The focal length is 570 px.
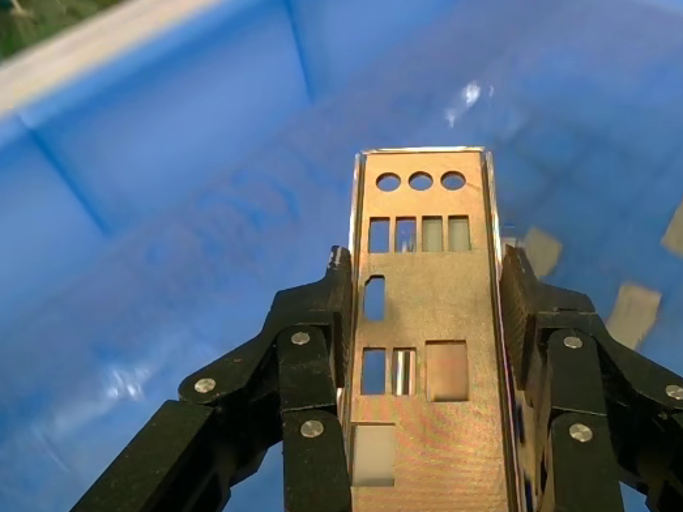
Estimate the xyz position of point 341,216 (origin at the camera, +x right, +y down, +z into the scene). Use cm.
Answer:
(0.1, -1.7, 24.9)

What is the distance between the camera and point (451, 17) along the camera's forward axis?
329mm

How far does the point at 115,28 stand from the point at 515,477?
340 millimetres

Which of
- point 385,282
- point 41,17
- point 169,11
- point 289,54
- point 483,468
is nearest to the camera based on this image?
point 483,468

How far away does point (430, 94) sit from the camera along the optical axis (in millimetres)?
290

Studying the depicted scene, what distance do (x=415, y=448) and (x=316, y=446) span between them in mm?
52

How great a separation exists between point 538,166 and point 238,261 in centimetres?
13.9

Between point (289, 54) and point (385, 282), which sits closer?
point (385, 282)

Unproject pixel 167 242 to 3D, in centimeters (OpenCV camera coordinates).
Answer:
(-7.4, -0.6, 25.6)

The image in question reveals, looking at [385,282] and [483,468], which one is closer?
[483,468]

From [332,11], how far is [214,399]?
0.743ft

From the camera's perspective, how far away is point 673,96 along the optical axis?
264 mm

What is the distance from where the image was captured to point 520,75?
11.42 inches

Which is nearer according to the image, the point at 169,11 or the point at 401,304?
the point at 401,304

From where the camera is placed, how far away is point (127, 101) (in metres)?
0.233

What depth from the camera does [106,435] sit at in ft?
0.676

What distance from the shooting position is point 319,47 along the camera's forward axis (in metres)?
0.284

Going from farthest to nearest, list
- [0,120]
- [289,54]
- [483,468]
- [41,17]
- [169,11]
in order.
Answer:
[41,17] → [169,11] → [289,54] → [0,120] → [483,468]

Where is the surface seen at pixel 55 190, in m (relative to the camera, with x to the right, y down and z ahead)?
(-0.109, -0.025, 0.231)

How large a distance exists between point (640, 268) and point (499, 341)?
96 mm

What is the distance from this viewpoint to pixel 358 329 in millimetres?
158

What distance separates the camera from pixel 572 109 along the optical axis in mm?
269
